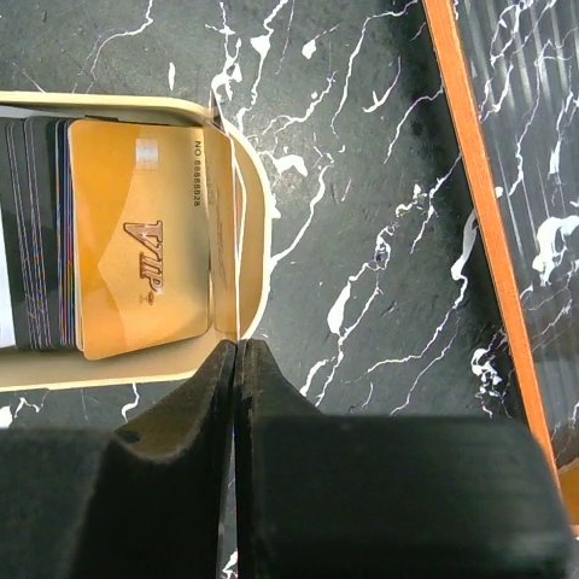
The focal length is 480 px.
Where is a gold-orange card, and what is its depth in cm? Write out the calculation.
Pixel: (138, 174)
Edges: (135, 124), (147, 347)
Size in pixels = sqrt((147 - 135)**2 + (347 - 124)**2) = 223 px
True size ~ 8.5 cm
Distance from the camera = focal length * true size / size in pixels = 480 * 8.5 / 223 = 18.3 cm
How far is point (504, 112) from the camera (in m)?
0.23
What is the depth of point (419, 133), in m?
0.23
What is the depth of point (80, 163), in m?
0.16
